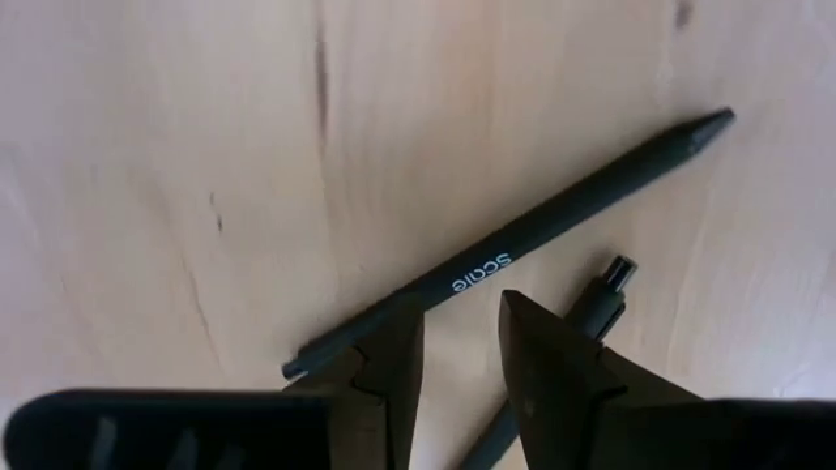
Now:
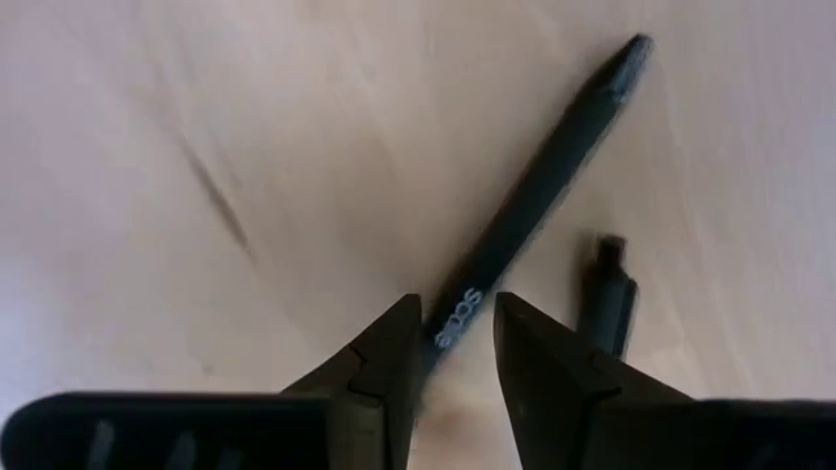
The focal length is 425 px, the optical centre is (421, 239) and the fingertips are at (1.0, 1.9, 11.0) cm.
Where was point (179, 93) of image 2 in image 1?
out of view
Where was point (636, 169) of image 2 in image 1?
[669, 212]
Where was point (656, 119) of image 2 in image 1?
[704, 179]
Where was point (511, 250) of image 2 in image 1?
[542, 238]
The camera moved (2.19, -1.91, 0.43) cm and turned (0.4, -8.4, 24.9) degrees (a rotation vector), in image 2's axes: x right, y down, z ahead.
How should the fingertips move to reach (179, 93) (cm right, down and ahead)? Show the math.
In image 1: out of view, so can't triangulate
Depth ≈ 9.3 cm
Right of the camera = (x - centre x) * depth / focal length = (179 - 421) * 9.3 / 425 = -5.3 cm
Down from the camera = (y - centre y) * depth / focal length = (93 - 239) * 9.3 / 425 = -3.2 cm
Offset = (right, down, depth) - fingertips = (-5.3, -3.2, 9.3) - (1.0, 1.9, 11.0) = (-6.3, -5.1, -1.7) cm
Between the fingers? no
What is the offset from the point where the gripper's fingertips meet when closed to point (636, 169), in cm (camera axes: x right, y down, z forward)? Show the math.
In image 1: (669, 212)
Lens distortion: small
With the camera's turn undone = (669, 212) rotated by (-0.4, 8.4, -24.9) degrees = (720, 86)
Parallax in x = 720 - 636 = 84 px
Pixels from centre = 720 - 421 = 299 px
Depth = (focal length * move right - pixels from centre * move ahead) / parallax = (425 * 2.19 - 299 * 0.43) / 84 = (930.75 - 128.57) / 84 = 802.18 / 84 = 9.5 cm
Right of the camera = (x - centre x) * depth / focal length = (636 - 421) * 9.5 / 425 = 4.8 cm
Down from the camera = (y - centre y) * depth / focal length = (169 - 239) * 9.5 / 425 = -1.6 cm
Offset = (right, down, depth) - fingertips = (4.8, -1.6, 9.5) - (1.0, 1.9, 11.0) = (3.8, -3.5, -1.5) cm
Between the fingers? no
